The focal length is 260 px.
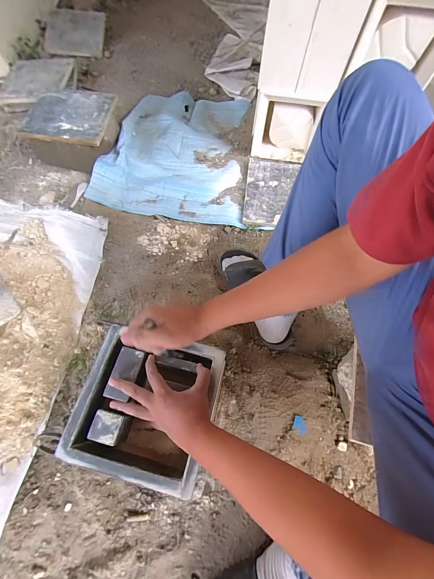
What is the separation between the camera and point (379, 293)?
41.1cm

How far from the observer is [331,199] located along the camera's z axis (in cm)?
46.8

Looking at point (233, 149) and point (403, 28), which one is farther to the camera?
point (233, 149)

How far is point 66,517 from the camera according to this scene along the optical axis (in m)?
0.500

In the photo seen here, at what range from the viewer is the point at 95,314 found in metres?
0.669

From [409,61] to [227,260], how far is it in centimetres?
68.2

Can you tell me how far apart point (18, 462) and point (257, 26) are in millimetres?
1895

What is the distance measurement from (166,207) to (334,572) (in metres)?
0.815

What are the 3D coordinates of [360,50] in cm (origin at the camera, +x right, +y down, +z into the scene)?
(35.6, -59.3, 65.3)

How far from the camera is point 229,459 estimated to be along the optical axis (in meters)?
0.339

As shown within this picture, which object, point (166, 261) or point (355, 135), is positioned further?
point (166, 261)

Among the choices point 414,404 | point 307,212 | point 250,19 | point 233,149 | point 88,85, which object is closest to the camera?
point 414,404

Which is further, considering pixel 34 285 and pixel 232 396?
pixel 34 285

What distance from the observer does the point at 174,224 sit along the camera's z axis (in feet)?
2.603

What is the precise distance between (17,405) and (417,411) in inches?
28.10

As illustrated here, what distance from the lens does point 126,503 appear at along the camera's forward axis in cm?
51.1

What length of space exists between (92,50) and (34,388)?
1316 millimetres

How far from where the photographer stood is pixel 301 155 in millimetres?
885

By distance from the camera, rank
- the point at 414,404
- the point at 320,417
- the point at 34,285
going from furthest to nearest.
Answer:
the point at 34,285 → the point at 320,417 → the point at 414,404

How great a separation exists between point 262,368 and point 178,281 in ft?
1.026

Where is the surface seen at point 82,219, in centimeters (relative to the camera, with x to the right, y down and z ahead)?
(-38.0, -19.9, 74.3)

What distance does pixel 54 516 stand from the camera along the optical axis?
1.640 feet

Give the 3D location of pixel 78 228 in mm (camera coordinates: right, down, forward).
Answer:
(-383, -169, 730)
